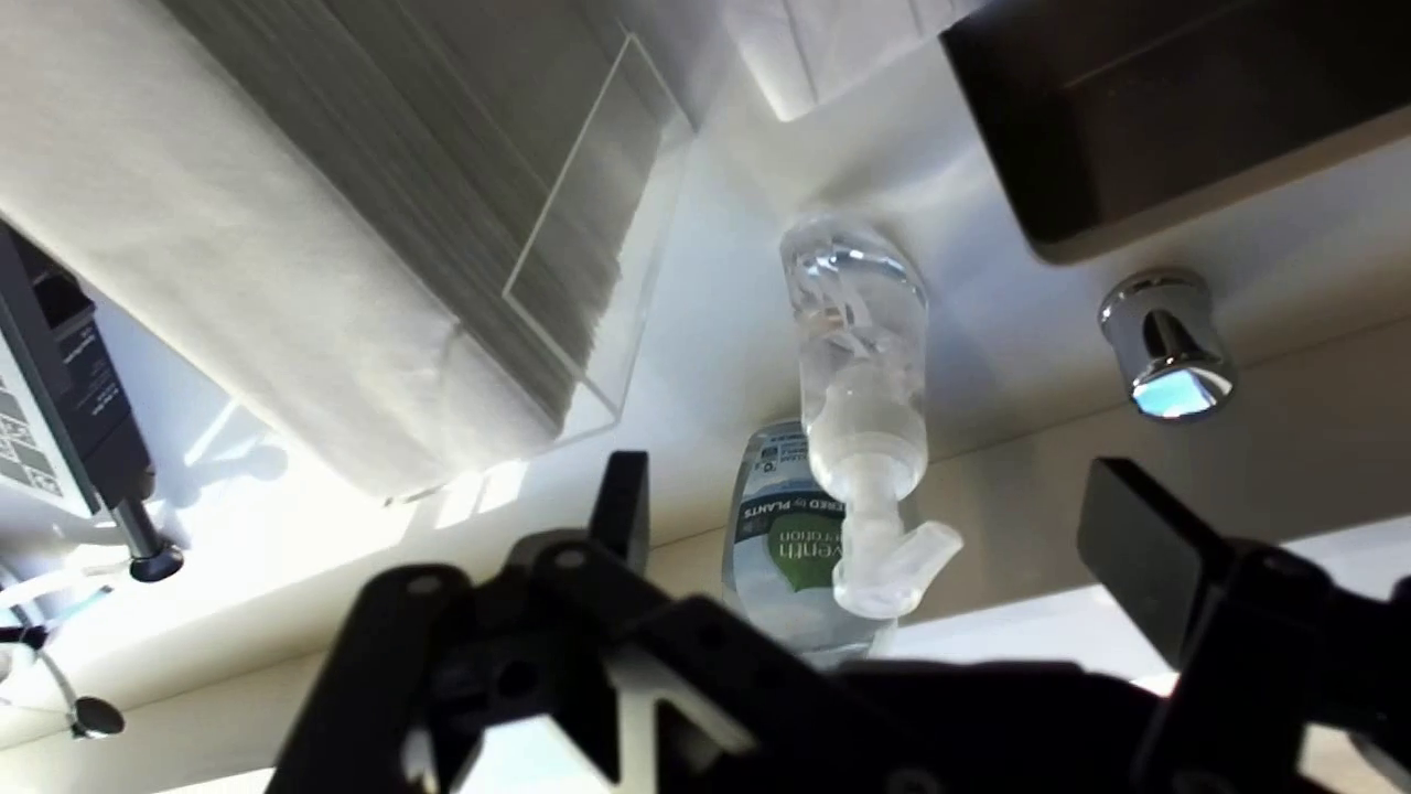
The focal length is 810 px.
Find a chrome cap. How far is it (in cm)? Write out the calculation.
Location: (1166, 341)
Opposite edges: (1143, 273), (1190, 419)
Apparent size = √((1190 - 1143)² + (419 - 273)²) = 153 px
Actual size ≈ 6.9 cm
Distance from the camera = focal length × actual size / apparent size = 810 × 6.9 / 153 = 36.5 cm
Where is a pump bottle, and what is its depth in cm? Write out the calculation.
Location: (865, 352)
Opposite edges: (801, 426), (921, 408)
Apparent size = √((921 - 801)² + (426 - 408)²) = 121 px
Actual size ≈ 4.4 cm
Distance from the camera = focal length × actual size / apparent size = 810 × 4.4 / 121 = 29.5 cm
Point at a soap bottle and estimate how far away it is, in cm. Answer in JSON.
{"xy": [788, 551], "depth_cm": 38.6}
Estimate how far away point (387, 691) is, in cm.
8.8
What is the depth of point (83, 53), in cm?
15.2
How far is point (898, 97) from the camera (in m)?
0.32
